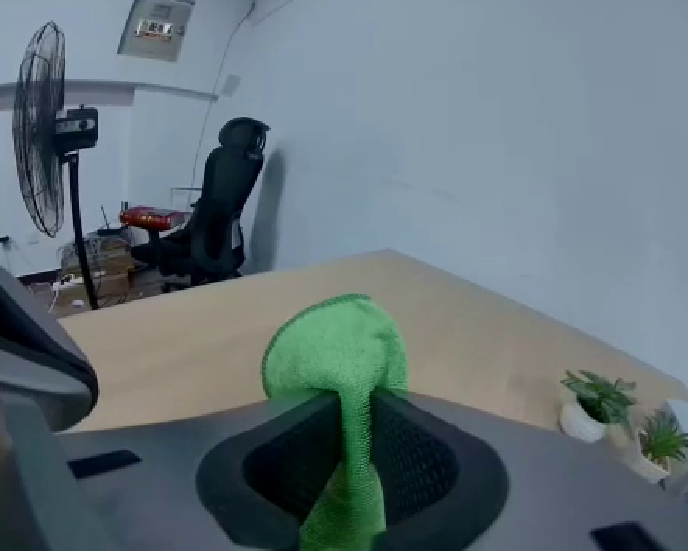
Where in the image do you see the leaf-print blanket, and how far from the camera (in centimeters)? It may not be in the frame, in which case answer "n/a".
n/a
At which pixel can you see the cloth, and how far away, in centimeters? It may not be in the frame, in which case answer "n/a".
x=340, y=366, 10.3 cm
distance from camera to pixel x=181, y=248? Reply in plain English.
Judging by eye, pixel x=181, y=248 is 113.1 cm from the camera.
Estimate depth: pixel x=260, y=305. Reply in plain English.
From the viewpoint of this photo, pixel x=260, y=305 is 34.2 cm away.
